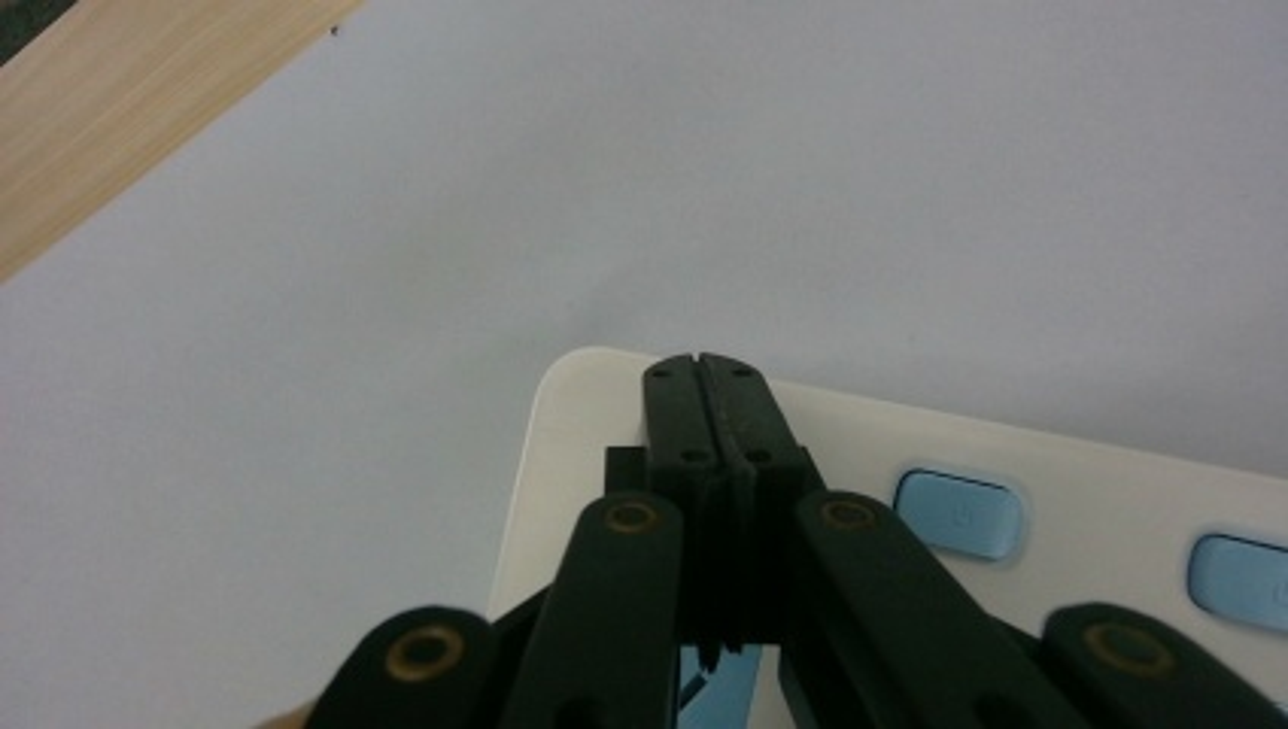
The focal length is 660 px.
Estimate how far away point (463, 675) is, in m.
0.053
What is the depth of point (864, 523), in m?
0.071
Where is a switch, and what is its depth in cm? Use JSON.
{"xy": [964, 511], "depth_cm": 10.2}
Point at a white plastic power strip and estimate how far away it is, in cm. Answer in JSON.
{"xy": [1125, 505], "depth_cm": 9.9}
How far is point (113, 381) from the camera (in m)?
0.182
